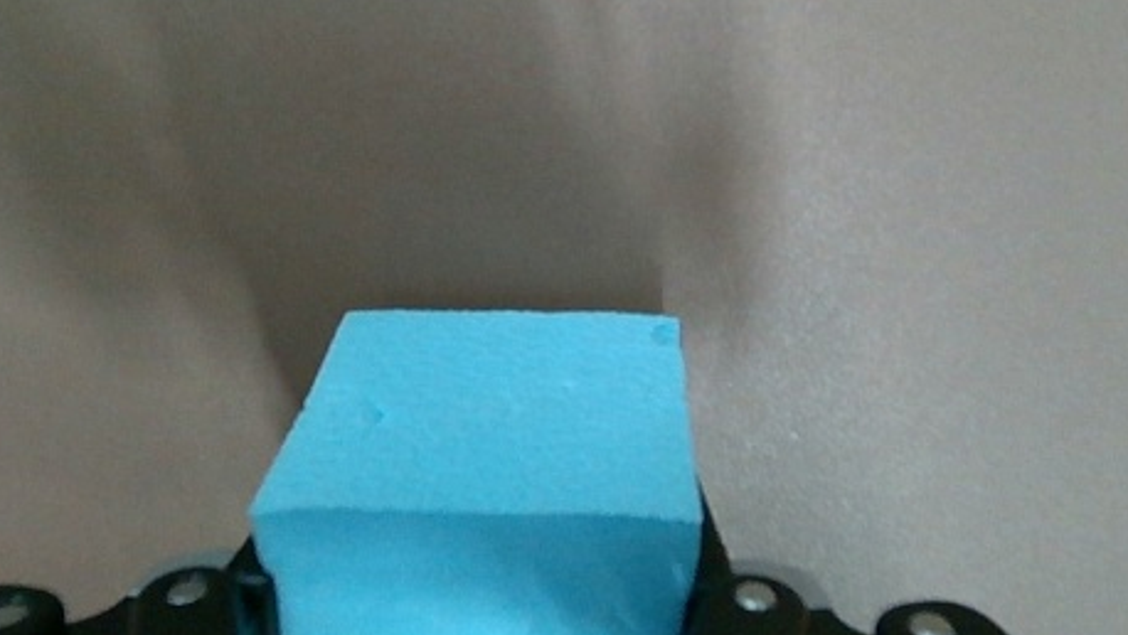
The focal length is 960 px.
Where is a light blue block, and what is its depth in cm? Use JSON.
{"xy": [479, 508], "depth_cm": 11.6}
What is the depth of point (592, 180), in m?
0.170
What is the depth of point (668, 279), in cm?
17.4
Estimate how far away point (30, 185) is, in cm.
17.2
